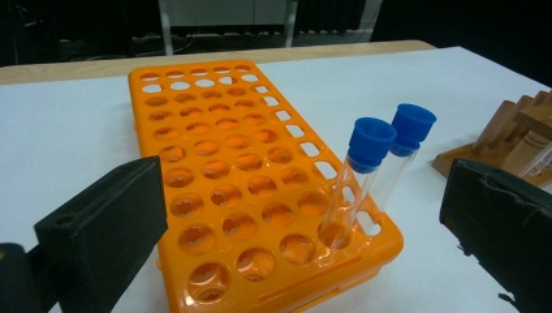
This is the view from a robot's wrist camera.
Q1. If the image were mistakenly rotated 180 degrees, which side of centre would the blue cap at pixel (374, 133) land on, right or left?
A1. left

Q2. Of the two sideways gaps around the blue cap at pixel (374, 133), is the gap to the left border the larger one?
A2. yes

